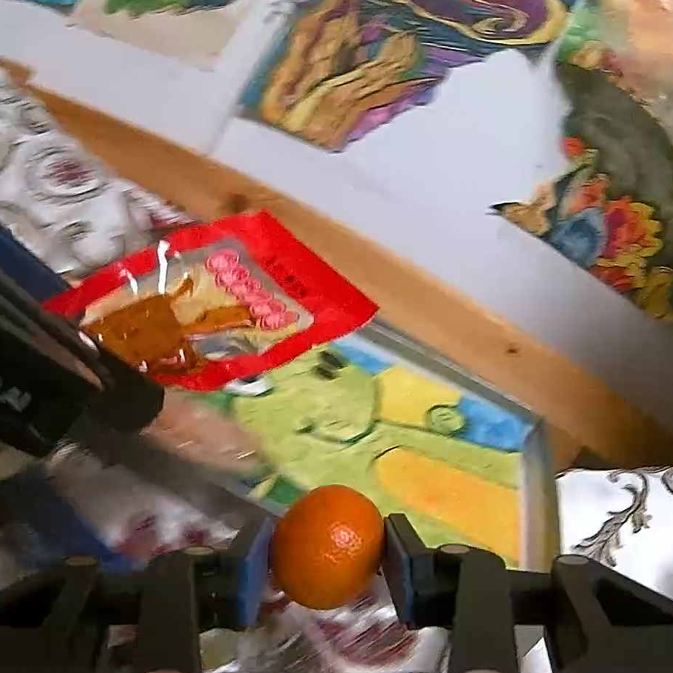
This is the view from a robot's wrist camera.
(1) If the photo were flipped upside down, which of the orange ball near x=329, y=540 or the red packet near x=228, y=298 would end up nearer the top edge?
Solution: the orange ball
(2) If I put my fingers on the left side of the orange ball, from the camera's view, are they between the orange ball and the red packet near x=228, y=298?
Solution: yes
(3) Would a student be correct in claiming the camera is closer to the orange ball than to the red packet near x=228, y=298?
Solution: yes
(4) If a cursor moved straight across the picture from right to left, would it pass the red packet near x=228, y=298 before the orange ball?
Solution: no
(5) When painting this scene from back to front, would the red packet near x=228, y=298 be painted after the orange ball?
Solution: no
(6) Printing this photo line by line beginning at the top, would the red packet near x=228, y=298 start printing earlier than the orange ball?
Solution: yes
